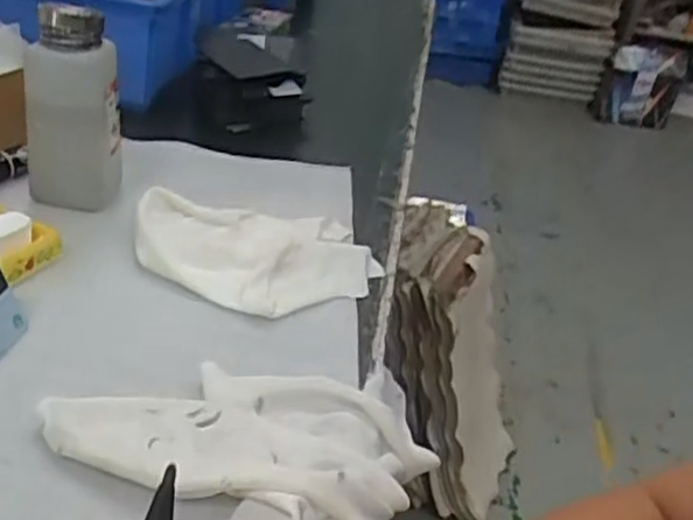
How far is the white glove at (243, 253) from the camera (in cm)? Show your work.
Edge pixels: (136, 227), (384, 275)
Actual size ≈ 15.9 cm
Apparent size = sqrt((384 - 136)^2 + (275 - 227)^2) = 253 px
Focal length ≈ 800 px
Distance from the camera = focal length * actual size / apparent size = 800 * 15.9 / 253 = 50.3 cm
